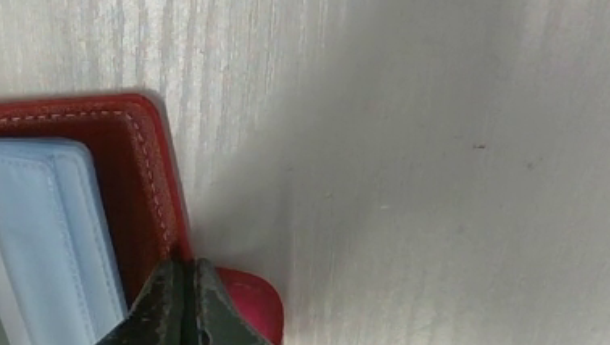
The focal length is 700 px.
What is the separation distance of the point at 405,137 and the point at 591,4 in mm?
35

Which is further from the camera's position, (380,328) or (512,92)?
(380,328)

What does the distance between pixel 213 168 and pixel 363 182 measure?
1.15 inches

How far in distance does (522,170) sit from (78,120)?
83 mm

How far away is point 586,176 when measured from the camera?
0.420ft

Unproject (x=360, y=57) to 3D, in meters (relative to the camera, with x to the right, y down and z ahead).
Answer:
(0.009, -0.020, 0.123)

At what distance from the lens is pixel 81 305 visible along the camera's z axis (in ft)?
0.472

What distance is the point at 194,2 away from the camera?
12.2 cm

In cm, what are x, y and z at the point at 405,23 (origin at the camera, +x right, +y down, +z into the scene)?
(1.6, -2.4, 11.9)

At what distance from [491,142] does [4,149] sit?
0.090 metres

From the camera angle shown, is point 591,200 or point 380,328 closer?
point 591,200

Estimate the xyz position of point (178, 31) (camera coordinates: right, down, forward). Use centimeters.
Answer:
(-2.3, -2.5, 12.4)

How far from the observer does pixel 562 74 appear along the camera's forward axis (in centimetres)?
12.0

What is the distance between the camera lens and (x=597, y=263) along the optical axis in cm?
13.6

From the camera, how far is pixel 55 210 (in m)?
0.133

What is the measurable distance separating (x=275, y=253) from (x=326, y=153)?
0.026 m

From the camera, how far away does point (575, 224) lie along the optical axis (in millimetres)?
133

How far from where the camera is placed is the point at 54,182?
130 mm

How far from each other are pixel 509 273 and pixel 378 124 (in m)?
0.039

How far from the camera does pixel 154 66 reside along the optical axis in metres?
0.129

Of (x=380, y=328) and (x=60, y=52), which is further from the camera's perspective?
(x=380, y=328)
